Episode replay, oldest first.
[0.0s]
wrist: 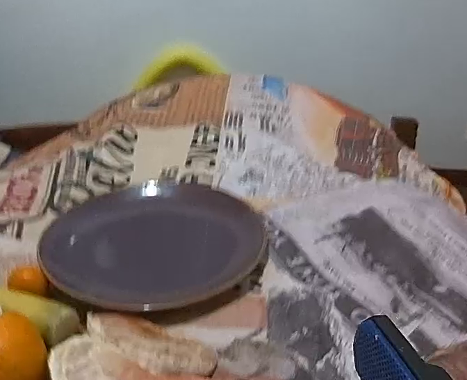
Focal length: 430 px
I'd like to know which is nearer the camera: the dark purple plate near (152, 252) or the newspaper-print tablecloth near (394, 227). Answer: dark purple plate
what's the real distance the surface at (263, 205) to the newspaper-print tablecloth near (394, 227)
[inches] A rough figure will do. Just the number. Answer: 5
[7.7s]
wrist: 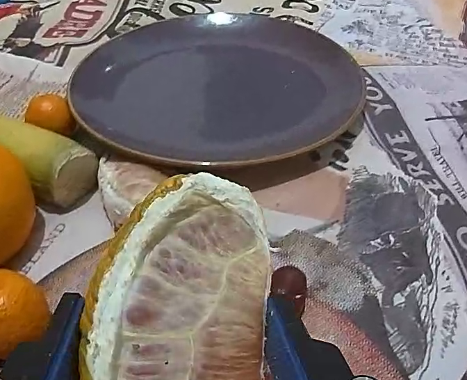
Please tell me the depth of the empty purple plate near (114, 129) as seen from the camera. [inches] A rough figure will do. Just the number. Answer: 9
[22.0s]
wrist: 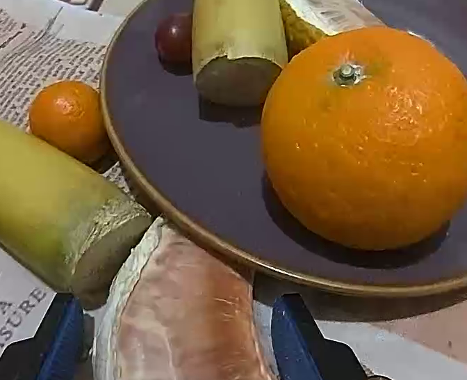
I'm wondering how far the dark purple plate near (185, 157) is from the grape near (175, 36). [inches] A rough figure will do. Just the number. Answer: 2
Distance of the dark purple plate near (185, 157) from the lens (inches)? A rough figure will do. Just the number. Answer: 6
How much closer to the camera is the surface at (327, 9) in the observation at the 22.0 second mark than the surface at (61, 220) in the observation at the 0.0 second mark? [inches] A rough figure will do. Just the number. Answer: 8
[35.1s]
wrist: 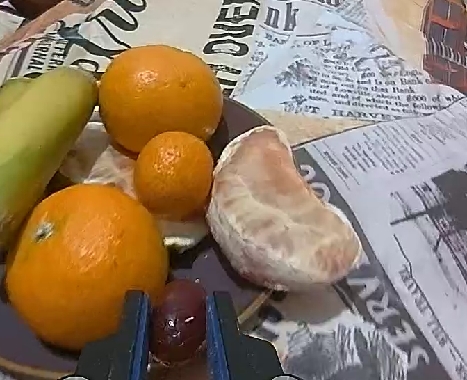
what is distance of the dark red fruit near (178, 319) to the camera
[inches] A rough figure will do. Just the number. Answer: 5
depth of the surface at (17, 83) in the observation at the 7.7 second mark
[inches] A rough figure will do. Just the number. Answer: 12
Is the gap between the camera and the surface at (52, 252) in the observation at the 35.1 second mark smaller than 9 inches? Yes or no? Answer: yes
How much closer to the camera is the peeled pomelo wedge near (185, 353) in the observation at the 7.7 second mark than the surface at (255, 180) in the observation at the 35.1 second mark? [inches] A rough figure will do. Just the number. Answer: 3
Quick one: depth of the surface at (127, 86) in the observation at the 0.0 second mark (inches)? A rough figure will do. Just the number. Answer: 63
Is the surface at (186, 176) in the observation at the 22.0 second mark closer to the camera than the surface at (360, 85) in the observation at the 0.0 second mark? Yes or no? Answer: yes
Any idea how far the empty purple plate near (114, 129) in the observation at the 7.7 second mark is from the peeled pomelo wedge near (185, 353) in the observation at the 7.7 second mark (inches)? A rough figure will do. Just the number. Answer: 7
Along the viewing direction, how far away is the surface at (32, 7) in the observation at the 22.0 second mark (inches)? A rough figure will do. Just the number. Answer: 8
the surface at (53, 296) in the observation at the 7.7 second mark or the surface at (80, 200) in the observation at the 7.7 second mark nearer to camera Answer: surface at (53, 296) in the observation at the 7.7 second mark
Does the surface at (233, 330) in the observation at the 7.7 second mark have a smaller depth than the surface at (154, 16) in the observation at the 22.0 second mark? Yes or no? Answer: yes
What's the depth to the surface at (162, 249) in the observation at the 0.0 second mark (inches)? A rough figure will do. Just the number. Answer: 14
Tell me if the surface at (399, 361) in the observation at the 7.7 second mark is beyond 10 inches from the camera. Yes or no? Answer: no
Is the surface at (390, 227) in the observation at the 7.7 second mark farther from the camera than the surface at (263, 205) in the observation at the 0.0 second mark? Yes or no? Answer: no
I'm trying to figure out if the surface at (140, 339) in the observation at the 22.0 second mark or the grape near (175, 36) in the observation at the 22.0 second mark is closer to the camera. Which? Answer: surface at (140, 339) in the observation at the 22.0 second mark
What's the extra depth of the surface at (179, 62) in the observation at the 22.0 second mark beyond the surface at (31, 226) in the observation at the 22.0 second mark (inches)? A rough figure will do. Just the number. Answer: 2
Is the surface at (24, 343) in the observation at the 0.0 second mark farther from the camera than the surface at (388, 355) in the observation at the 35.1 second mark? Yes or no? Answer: yes
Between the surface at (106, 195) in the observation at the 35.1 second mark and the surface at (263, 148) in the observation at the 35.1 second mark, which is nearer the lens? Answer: surface at (106, 195) in the observation at the 35.1 second mark
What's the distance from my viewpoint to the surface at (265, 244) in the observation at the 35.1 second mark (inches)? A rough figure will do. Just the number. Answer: 6
